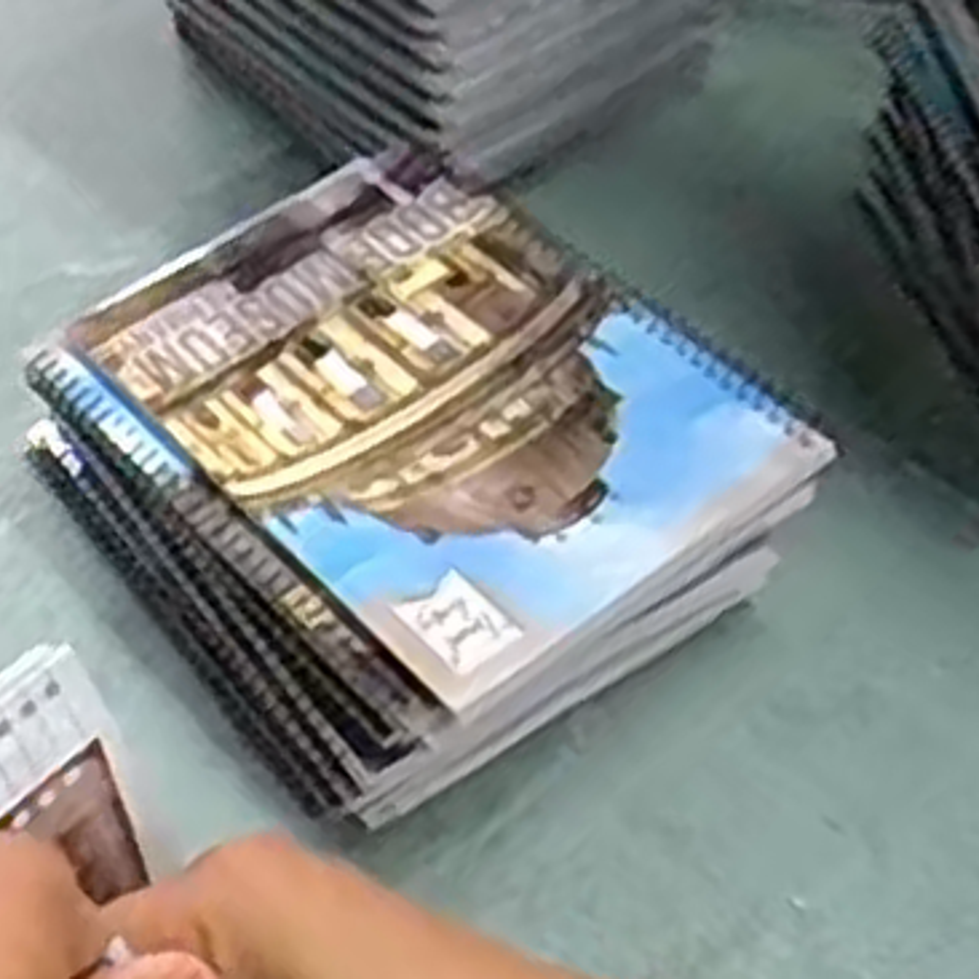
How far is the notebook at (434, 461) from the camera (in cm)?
52.1
